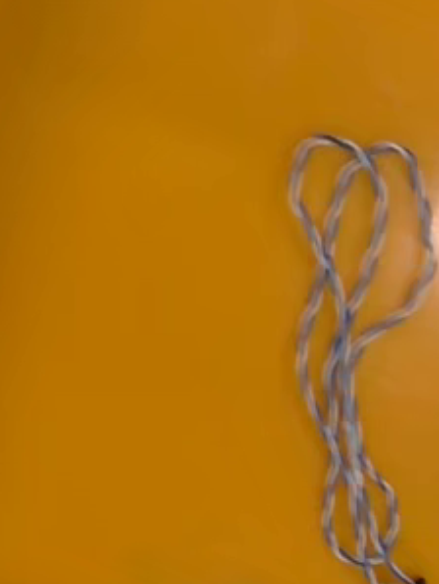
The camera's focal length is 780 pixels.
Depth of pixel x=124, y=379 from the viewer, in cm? Estimated at 23.0 cm.
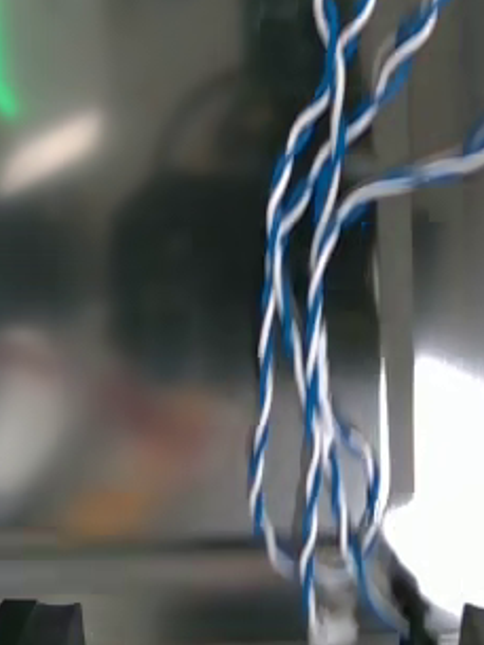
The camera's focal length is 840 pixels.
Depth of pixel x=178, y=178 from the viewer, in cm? Estimated at 13.5 cm.
